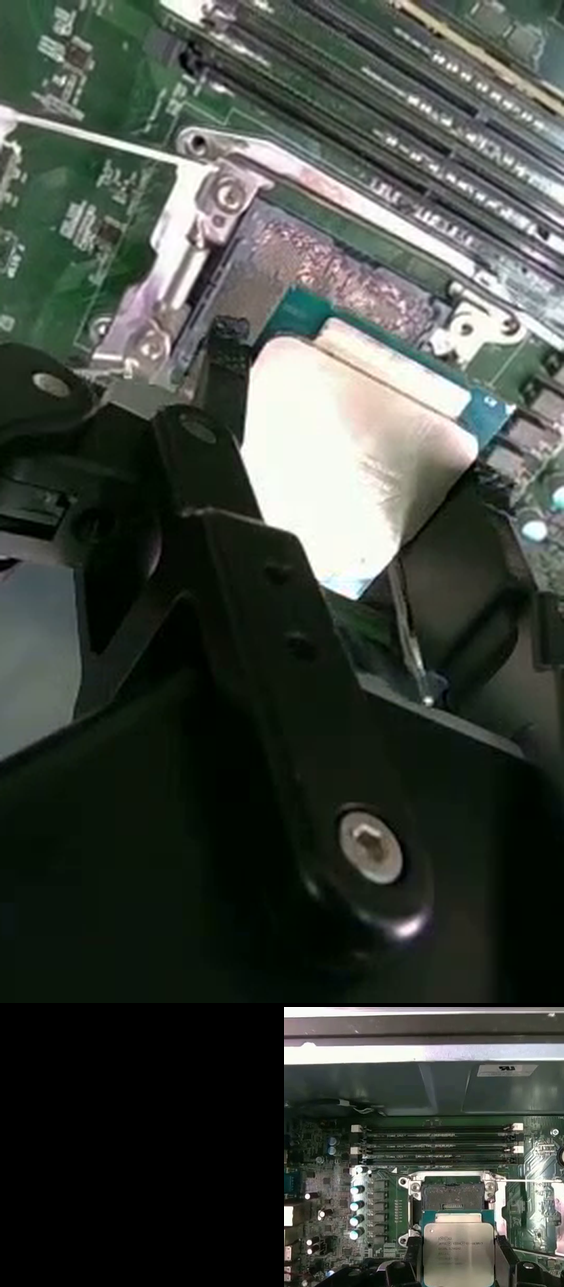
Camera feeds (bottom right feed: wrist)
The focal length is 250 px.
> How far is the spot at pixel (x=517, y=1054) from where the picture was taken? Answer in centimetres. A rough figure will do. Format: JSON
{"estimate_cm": 9}
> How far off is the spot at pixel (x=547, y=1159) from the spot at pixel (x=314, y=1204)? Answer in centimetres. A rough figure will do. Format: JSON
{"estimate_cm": 23}
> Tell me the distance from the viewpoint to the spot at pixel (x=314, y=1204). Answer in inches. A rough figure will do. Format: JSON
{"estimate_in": 10}
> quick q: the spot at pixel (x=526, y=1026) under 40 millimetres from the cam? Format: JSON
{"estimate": false}
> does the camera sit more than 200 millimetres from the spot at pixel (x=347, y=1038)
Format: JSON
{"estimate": false}
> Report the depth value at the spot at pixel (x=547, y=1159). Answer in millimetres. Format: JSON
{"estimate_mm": 231}
